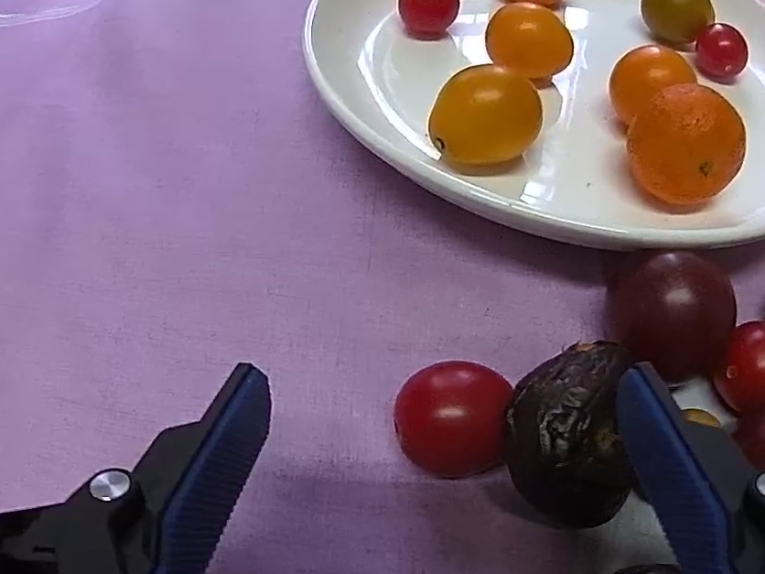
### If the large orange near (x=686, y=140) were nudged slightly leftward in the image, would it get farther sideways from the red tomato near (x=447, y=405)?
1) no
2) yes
1) no

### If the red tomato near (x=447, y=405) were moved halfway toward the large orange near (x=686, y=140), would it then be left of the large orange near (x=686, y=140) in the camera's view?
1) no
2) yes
2) yes

